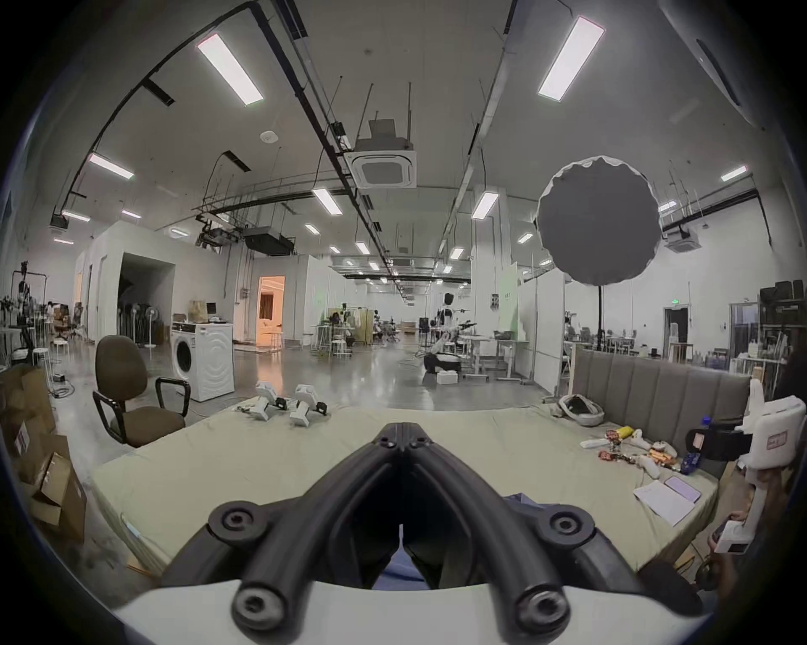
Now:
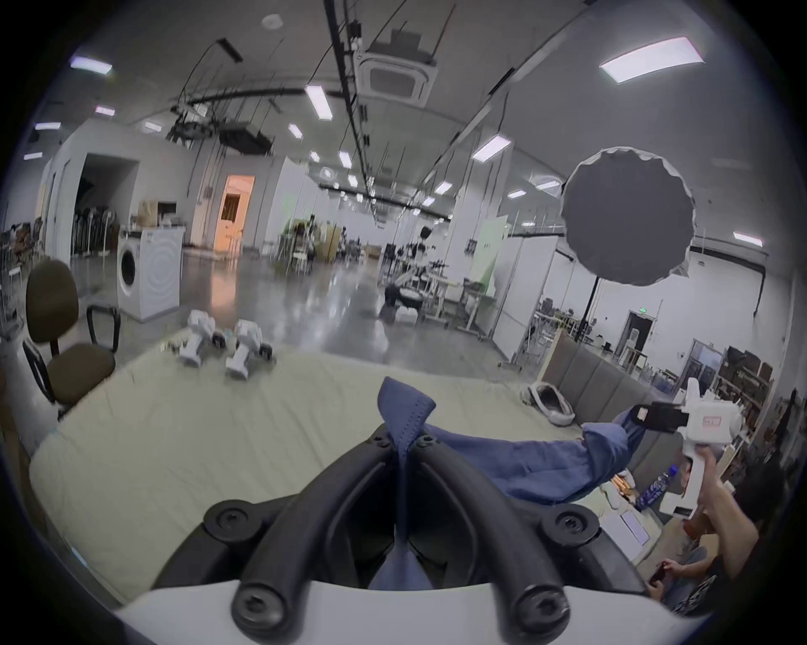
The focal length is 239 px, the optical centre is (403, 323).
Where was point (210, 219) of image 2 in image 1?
[249, 317]
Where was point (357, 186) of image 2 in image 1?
[379, 269]
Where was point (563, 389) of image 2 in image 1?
[590, 396]
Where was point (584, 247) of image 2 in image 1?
[569, 264]
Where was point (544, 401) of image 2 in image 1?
[573, 410]
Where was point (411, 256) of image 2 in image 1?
[441, 323]
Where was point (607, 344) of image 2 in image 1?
[653, 350]
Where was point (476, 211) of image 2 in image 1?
[491, 265]
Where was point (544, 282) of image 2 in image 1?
[564, 312]
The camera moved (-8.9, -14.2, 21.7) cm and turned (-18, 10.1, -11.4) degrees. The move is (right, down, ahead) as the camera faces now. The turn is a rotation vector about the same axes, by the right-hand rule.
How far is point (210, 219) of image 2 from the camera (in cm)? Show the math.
Same point in image 1: (249, 317)
Lens distortion: too large to triangulate
Depth ≈ 514.2 cm
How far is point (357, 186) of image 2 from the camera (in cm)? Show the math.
Same point in image 1: (379, 269)
Lens distortion: too large to triangulate
Depth ≈ 716.9 cm
